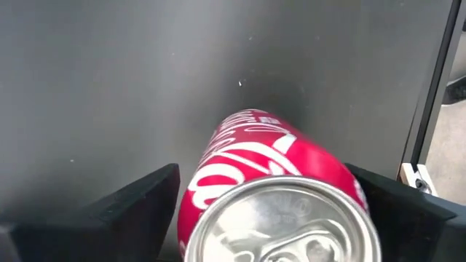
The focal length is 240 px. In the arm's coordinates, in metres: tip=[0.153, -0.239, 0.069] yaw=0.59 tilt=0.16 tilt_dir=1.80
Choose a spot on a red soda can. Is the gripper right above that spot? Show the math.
Red soda can: pixel (263, 214)
Where the gripper would land: (256, 174)
Error right in the picture ≈ -0.006 m (measured parallel to the ground, though from here the point appears right of the landing spot)
Error up in the picture ≈ 0.008 m (measured parallel to the ground, though from here the point appears below the landing spot)
Picture right, in the arm's axes = (cos(yaw), sin(yaw)) = (cos(0.59), sin(0.59)) = (0.831, 0.556)
Picture up, in the arm's axes = (-sin(yaw), cos(yaw)) = (-0.556, 0.831)
Move = error right · picture right + error up · picture up = -0.006 · (0.831, 0.556) + 0.008 · (-0.556, 0.831) = (-0.009, 0.003) m
New position = tip + move = (0.153, -0.239) + (-0.009, 0.003) = (0.144, -0.236) m
Distance to move = √((-0.009)² + 0.003²) = 0.009 m
Lined up (within 0.02 m)? 0.009 < 0.02, so yes
